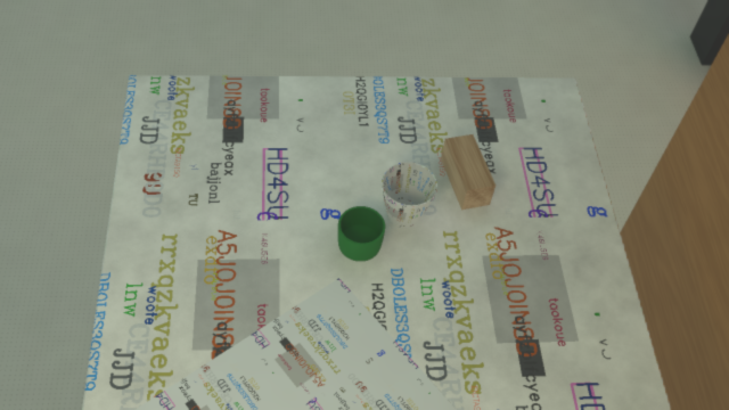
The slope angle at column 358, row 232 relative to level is 0 deg.
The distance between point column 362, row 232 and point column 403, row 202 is 6.9 cm.
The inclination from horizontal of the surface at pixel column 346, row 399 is 0 deg.
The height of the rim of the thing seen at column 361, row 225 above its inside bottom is 3.2 cm.
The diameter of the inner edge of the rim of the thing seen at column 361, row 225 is 4.9 cm.
